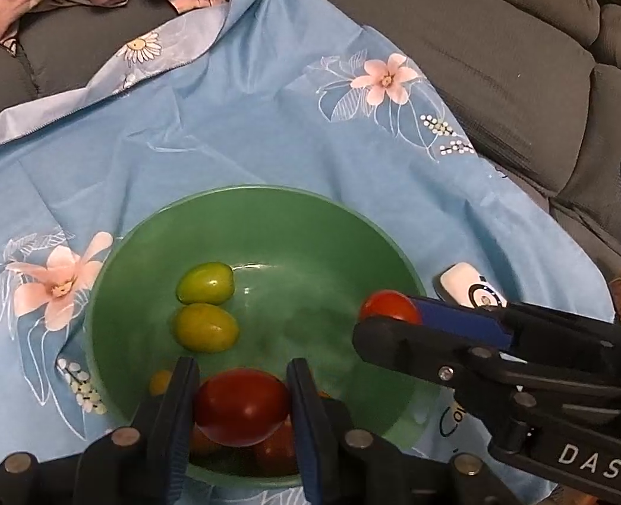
- the spot at (263, 93) range from camera: 0.572 m
- camera depth of the spot at (214, 250): 0.280 m
- the spot at (284, 334) distance from viewpoint: 0.272 m
- depth margin the spot at (18, 295) over the spot at (213, 482): 0.083 m
